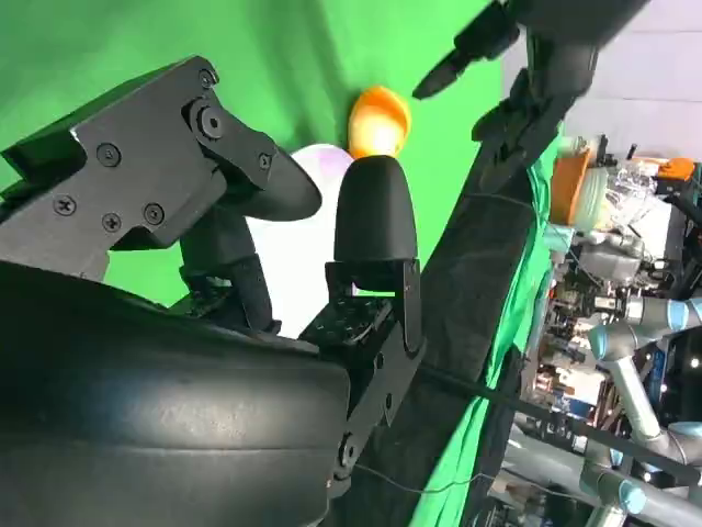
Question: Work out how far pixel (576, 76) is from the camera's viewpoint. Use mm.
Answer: 239 millimeters

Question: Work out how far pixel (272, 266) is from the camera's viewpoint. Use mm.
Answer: 324 millimeters

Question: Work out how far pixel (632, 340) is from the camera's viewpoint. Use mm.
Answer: 905 millimeters

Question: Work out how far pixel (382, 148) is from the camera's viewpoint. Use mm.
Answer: 365 millimeters

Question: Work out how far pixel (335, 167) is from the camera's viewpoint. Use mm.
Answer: 343 millimeters

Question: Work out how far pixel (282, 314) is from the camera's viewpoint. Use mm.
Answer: 345 millimeters

